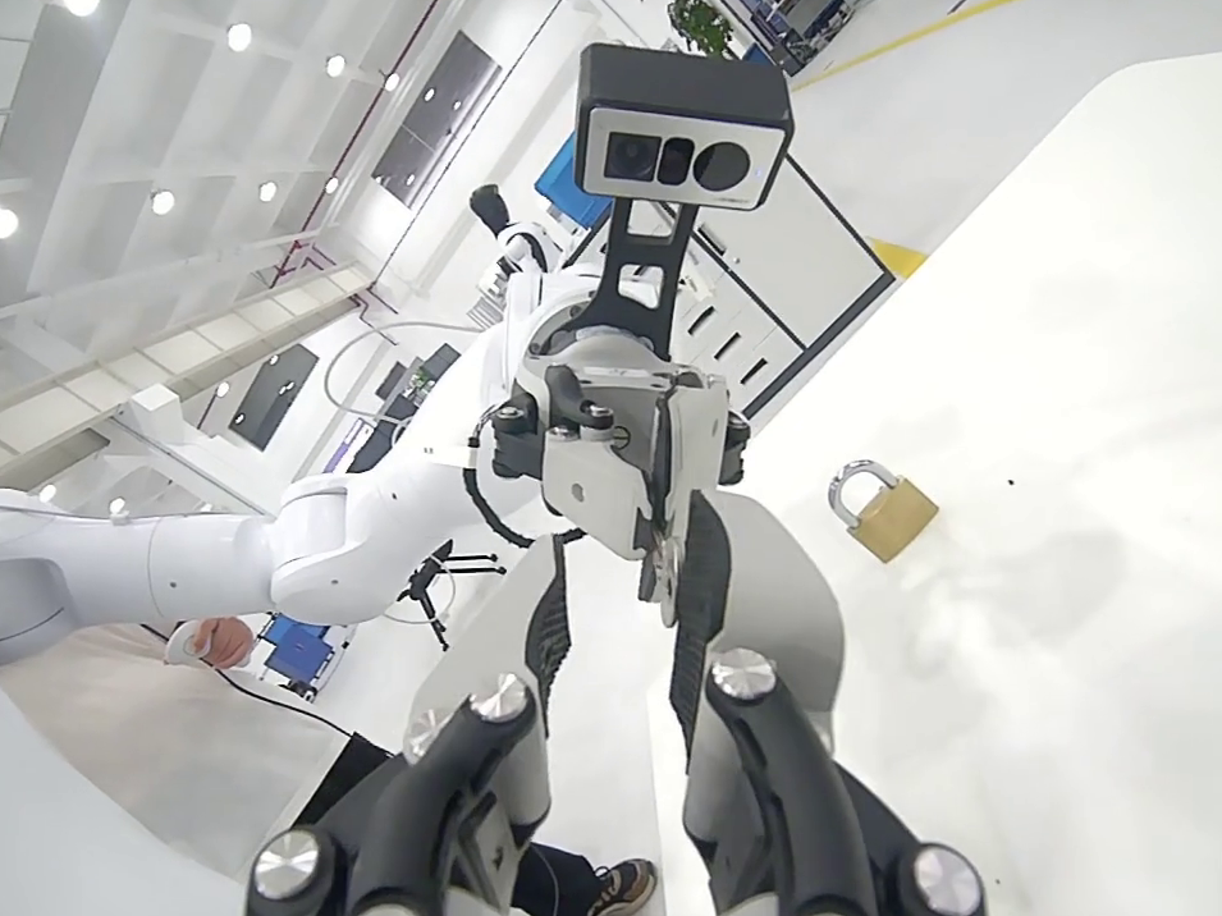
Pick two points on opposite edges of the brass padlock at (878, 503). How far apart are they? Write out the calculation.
Real span ≈ 4.0 cm
Endpoints: (852, 534), (901, 478)
Span in the image = √((901 − 852)² + (534 − 478)²) = 74 px
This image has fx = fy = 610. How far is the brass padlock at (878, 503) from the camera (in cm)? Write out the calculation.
Depth = focal length × real span / span in the image = 610 × 4.0 / 74 = 33.0 cm
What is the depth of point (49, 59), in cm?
282.0
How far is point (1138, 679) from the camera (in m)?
0.217
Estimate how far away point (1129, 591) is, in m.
0.237
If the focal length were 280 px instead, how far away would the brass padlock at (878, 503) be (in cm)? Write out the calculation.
Depth = focal length × real span / span in the image = 280 × 4.0 / 74 = 15.1 cm
